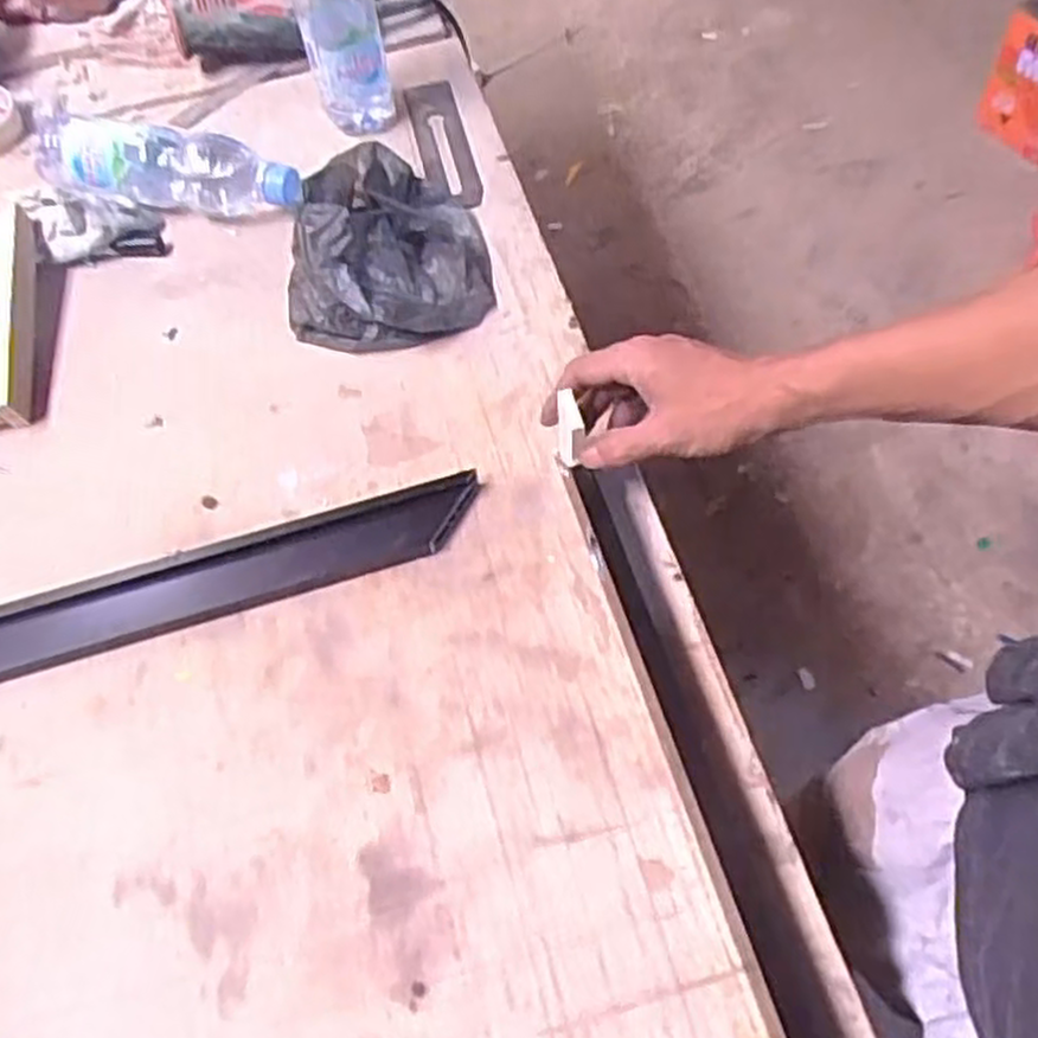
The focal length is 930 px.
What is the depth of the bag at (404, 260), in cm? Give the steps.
Opposite edges: (375, 141), (375, 352)
Actual size ≈ 16.9 cm
Apparent size = 352 - 141 = 211 px
Distance = focal length * actual size / apparent size = 930 * 16.9 / 211 = 74.5 cm
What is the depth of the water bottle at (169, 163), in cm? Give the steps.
Opposite edges: (36, 149), (303, 188)
Actual size ≈ 23.4 cm
Apparent size = sqrt((303 - 36)^2 + (188 - 149)^2) = 270 px
Distance = focal length * actual size / apparent size = 930 * 23.4 / 270 = 80.6 cm
